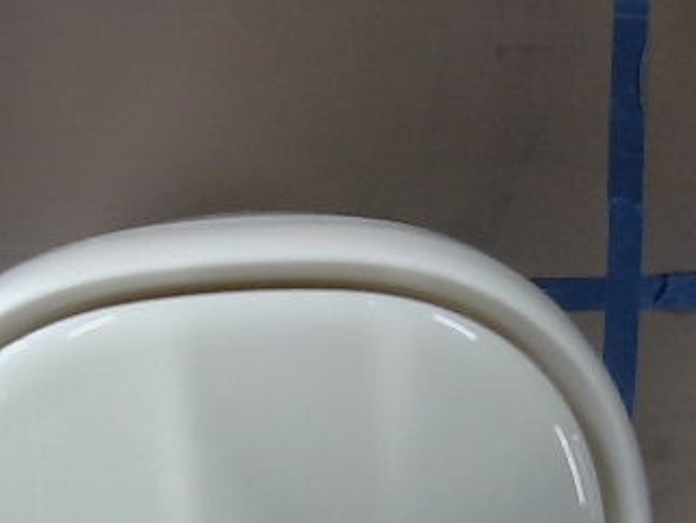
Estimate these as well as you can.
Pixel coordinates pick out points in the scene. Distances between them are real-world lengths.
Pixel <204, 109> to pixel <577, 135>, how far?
~11 centimeters
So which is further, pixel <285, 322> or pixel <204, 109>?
pixel <204, 109>
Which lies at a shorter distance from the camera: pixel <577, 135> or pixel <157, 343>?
pixel <157, 343>
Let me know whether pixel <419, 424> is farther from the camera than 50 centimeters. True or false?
false
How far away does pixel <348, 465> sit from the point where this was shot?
~18 centimeters
